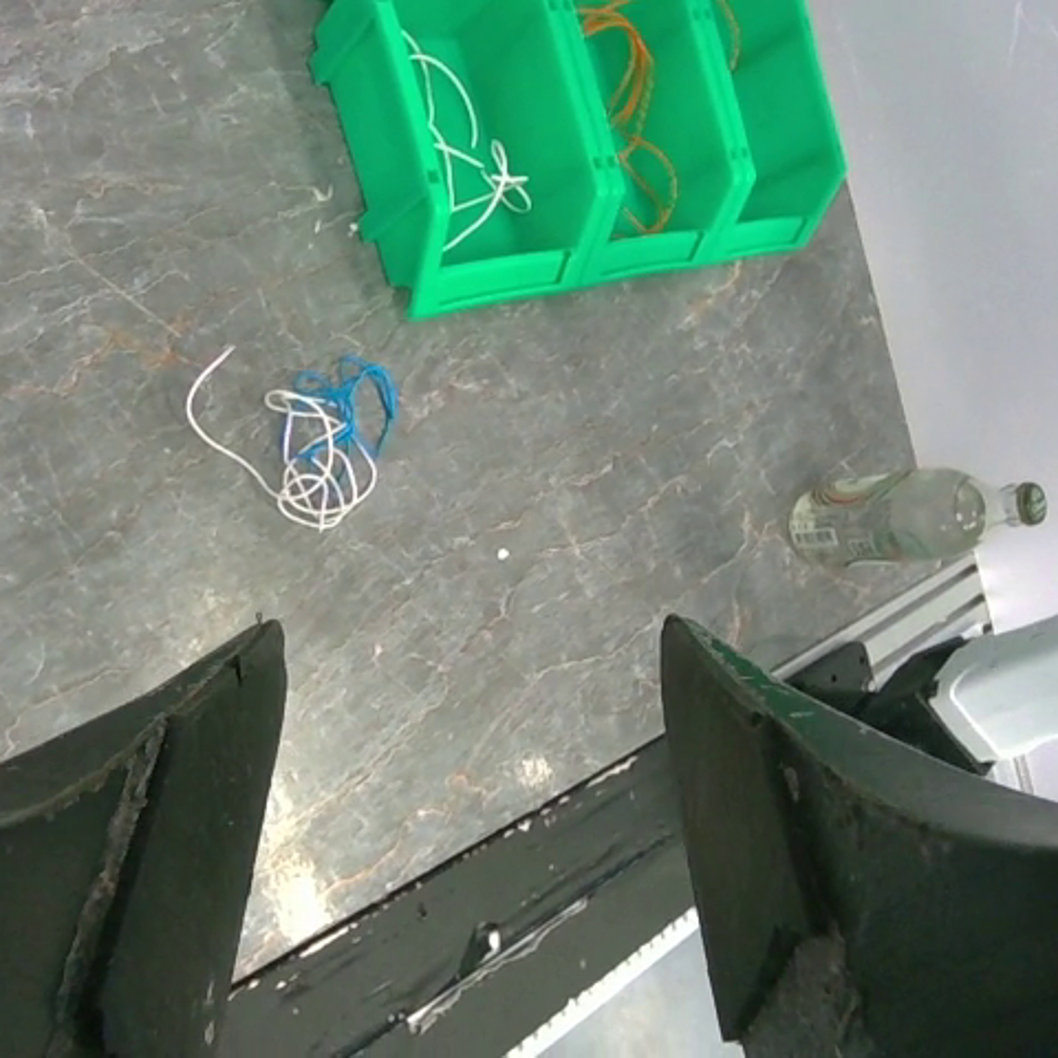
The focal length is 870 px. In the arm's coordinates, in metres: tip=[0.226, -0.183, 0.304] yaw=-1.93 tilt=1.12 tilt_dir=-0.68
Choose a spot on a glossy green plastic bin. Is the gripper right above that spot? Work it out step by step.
Glossy green plastic bin: at (516, 54)
Where the gripper would land: (128, 659)
Error right in the image ≈ 0.175 m
Error up in the image ≈ 0.337 m
Image right, in the arm's axes = (cos(yaw), sin(yaw)) = (cos(-1.93), sin(-1.93)) = (-0.352, -0.936)
Image up, in the arm's axes = (-sin(yaw), cos(yaw)) = (0.936, -0.352)
Move = error right × image right + error up × image up = 0.175 × (-0.352, -0.936) + 0.337 × (0.936, -0.352) = (0.254, -0.282) m
Goal = tip + move = (0.226, -0.183) + (0.254, -0.282) = (0.480, -0.465) m
Distance to move = √(0.254² + (-0.282)²) = 0.380 m
Lined up (within 0.02 m)? 0.380 ≥ 0.02, so no
